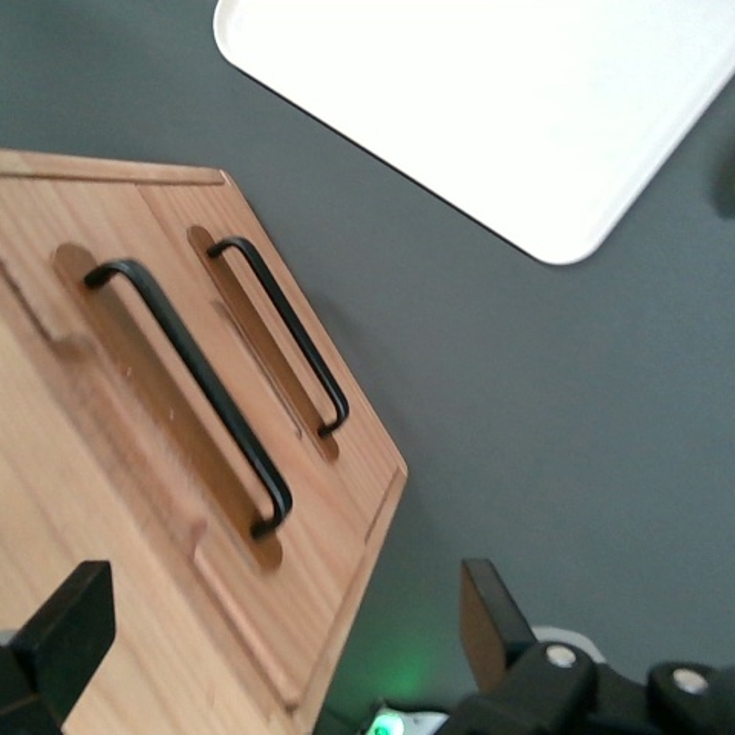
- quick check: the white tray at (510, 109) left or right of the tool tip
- Right.
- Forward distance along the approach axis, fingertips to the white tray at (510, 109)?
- About 0.343 meters.
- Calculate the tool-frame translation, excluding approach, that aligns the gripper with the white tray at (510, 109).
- Right 0.161 meters / up 0.217 meters.
